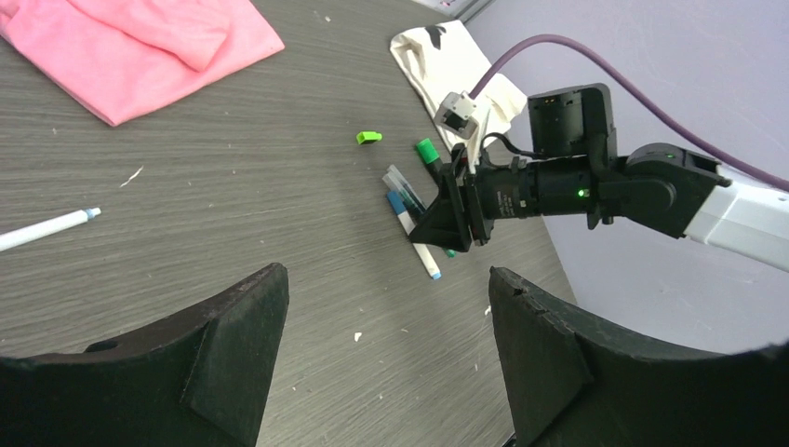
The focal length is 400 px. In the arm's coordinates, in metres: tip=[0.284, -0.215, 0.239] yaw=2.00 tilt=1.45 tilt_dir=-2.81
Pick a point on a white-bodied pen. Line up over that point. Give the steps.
White-bodied pen: pixel (20, 237)
Spot straight below the gripper: (194, 369)
Error right in the picture ~ -0.125 m
Error up in the picture ~ 0.061 m
Picture right, in the arm's axes = (cos(yaw), sin(yaw)) = (cos(2.00), sin(2.00)) = (-0.416, 0.909)
Picture up, in the arm's axes = (-sin(yaw), cos(yaw)) = (-0.909, -0.416)
Move = error right * picture right + error up * picture up = -0.125 * (-0.416, 0.909) + 0.061 * (-0.909, -0.416) = (-0.003, -0.139) m
Goal = tip + move = (0.284, -0.215) + (-0.003, -0.139) = (0.281, -0.354) m
Length of the move = sqrt((-0.003)**2 + (-0.139)**2) = 0.139 m
Lined up before the move (within 0.02 m)? 0.139 >= 0.02, so no
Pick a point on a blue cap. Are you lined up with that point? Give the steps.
Blue cap: pixel (393, 196)
Spot straight below the gripper: (194, 369)
Error right in the picture ~ 0.176 m
Error up in the picture ~ 0.228 m
Picture right, in the arm's axes = (cos(yaw), sin(yaw)) = (cos(2.00), sin(2.00)) = (-0.416, 0.909)
Picture up, in the arm's axes = (-sin(yaw), cos(yaw)) = (-0.909, -0.416)
Move = error right * picture right + error up * picture up = 0.176 * (-0.416, 0.909) + 0.228 * (-0.909, -0.416) = (-0.280, 0.065) m
Goal = tip + move = (0.284, -0.215) + (-0.280, 0.065) = (0.004, -0.150) m
Length of the move = sqrt((-0.280)**2 + 0.065**2) = 0.287 m
Lined up (within 0.02 m)? 0.287 >= 0.02, so no
